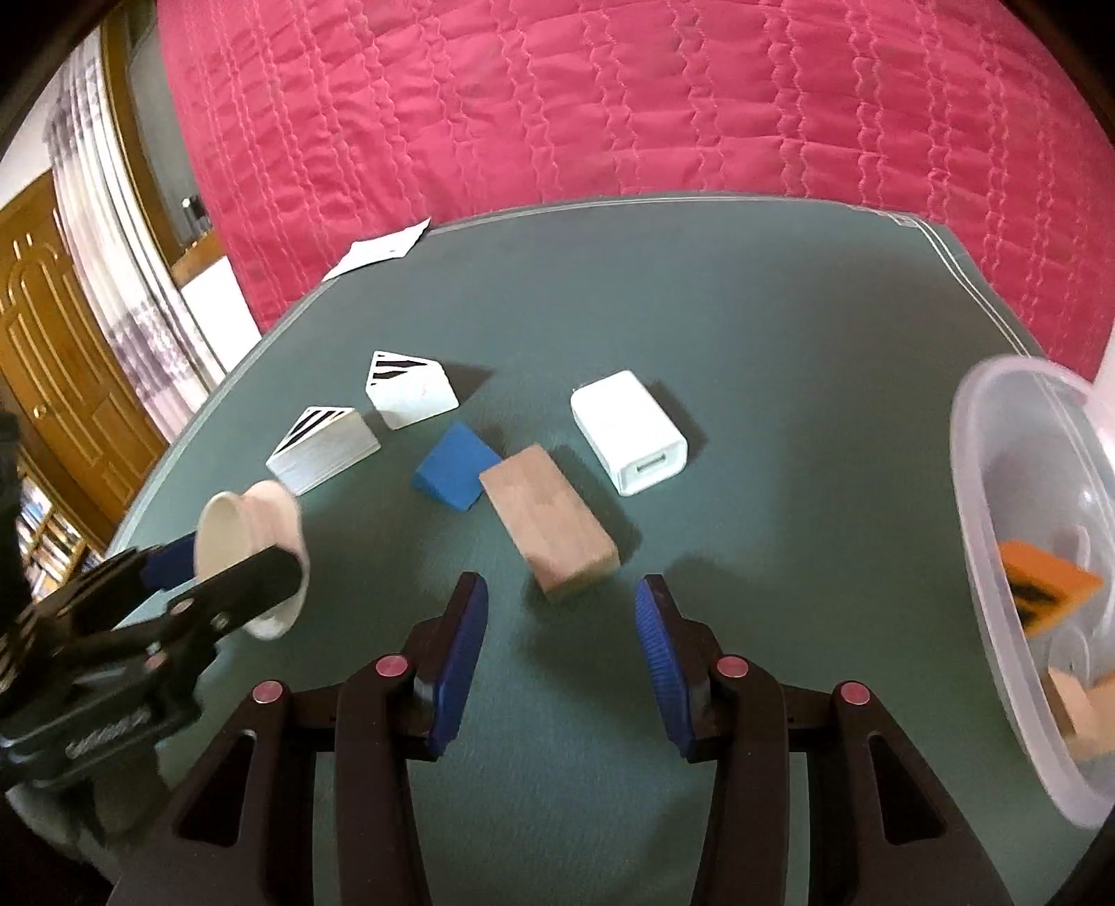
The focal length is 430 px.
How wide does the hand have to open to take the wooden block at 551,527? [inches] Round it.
1

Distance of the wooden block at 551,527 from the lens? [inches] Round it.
6

